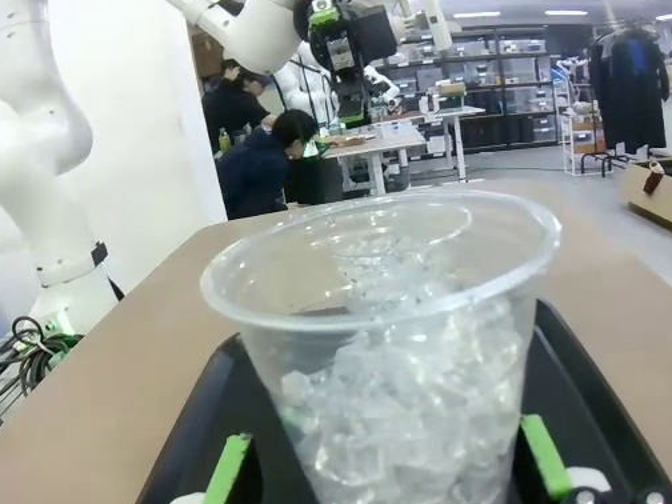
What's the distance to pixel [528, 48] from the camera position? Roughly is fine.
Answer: Roughly 204 in from the viewpoint.
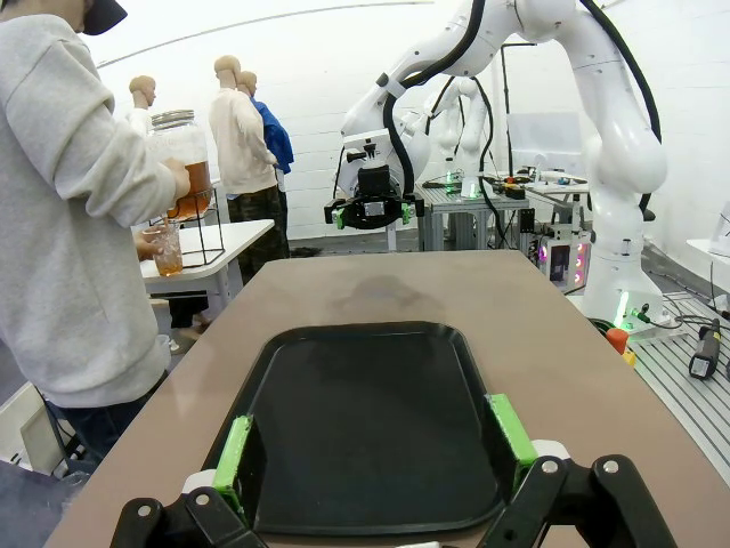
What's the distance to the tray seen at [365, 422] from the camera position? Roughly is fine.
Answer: Roughly 16 in from the viewpoint.
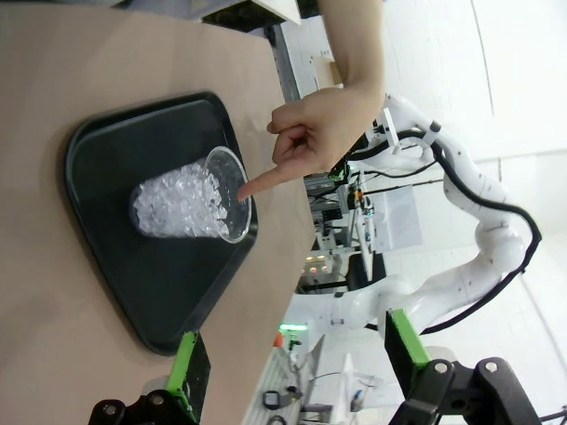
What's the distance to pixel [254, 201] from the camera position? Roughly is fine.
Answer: Roughly 24 in from the viewpoint.
